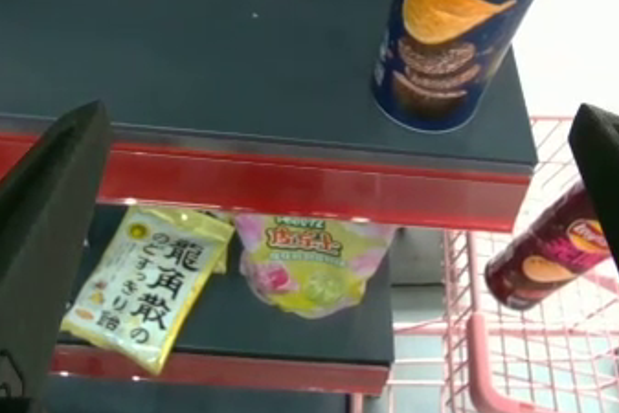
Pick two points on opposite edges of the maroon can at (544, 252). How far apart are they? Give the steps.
Physical span ≈ 6.3 cm
Opposite edges: (529, 228), (565, 284)
Span in the image = √((565 − 529)² + (284 − 228)²) = 67 px
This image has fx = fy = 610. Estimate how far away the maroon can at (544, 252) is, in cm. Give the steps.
Depth = focal length × physical span ÷ span in the image = 610 × 6.3 ÷ 67 = 57.4 cm
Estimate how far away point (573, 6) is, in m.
1.803
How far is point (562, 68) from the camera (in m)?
1.674
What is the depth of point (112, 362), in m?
0.670
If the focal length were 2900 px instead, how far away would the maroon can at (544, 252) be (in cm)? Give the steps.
Depth = focal length × physical span ÷ span in the image = 2900 × 6.3 ÷ 67 = 272.7 cm
